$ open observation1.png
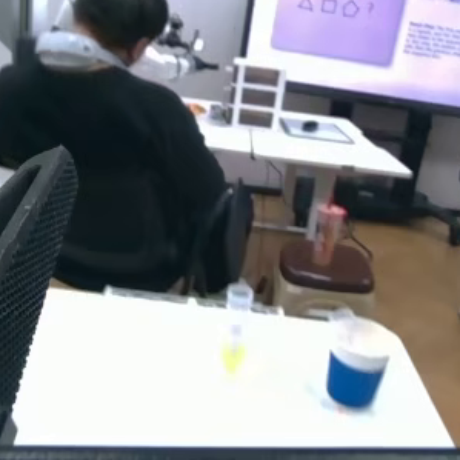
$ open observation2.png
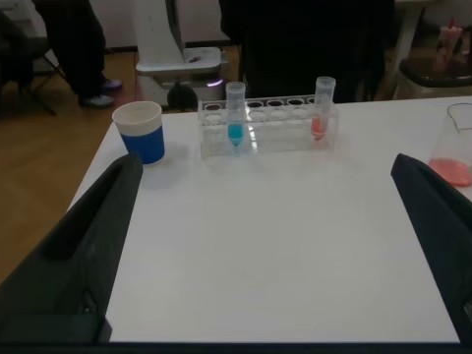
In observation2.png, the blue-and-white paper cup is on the left.
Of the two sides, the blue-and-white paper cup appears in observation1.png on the right.
